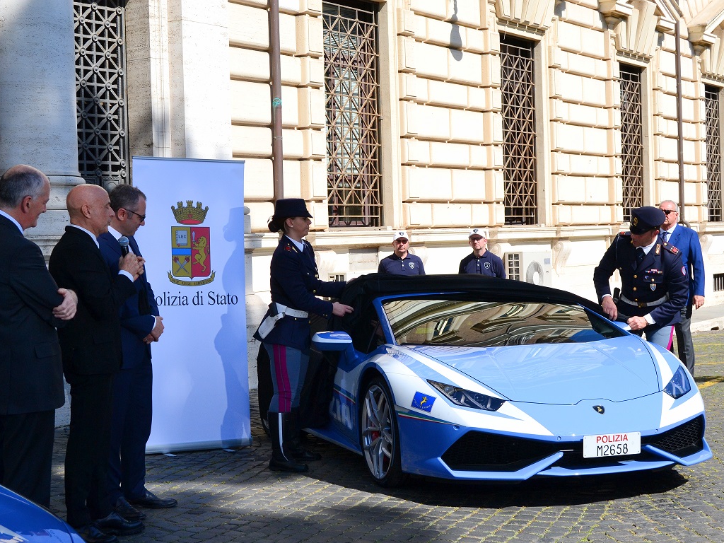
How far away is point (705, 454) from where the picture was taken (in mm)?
5761

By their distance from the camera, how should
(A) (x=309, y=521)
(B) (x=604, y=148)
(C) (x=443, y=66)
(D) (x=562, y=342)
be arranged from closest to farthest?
(A) (x=309, y=521)
(D) (x=562, y=342)
(C) (x=443, y=66)
(B) (x=604, y=148)

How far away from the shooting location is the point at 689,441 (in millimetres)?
5706

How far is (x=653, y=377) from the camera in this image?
5873 mm

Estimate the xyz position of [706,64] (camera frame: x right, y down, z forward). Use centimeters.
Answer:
(846, -508, 2320)

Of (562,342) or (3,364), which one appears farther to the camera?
(562,342)

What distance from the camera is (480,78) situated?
15831mm

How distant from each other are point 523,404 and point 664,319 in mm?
3138

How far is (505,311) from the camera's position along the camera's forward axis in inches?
267

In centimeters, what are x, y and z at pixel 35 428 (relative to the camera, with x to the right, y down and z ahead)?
(-155, 74, 446)

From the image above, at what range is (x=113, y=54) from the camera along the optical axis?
10.7 metres

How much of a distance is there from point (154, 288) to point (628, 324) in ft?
12.1

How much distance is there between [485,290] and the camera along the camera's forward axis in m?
6.94

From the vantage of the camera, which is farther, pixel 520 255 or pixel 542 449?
pixel 520 255

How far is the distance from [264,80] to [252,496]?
7220 mm

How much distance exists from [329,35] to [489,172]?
417 centimetres

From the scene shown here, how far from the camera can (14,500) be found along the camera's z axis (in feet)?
10.8

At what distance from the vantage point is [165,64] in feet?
35.3

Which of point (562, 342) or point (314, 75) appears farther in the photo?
point (314, 75)

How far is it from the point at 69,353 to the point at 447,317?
2.76 metres

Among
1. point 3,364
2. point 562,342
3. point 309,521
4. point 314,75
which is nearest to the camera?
point 3,364

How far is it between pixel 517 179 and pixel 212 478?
11.9 m

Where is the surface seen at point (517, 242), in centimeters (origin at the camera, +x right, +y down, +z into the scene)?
(275, -52, 1672)
